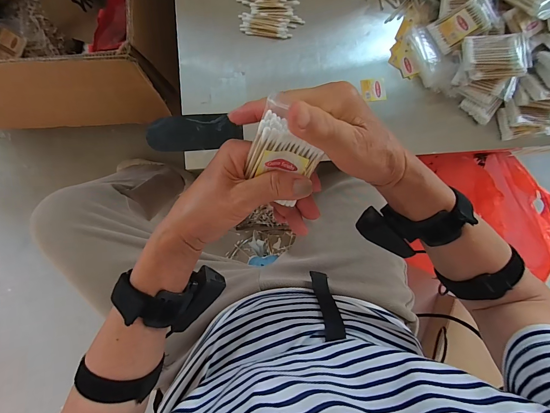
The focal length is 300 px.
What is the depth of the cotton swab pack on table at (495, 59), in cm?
46.7
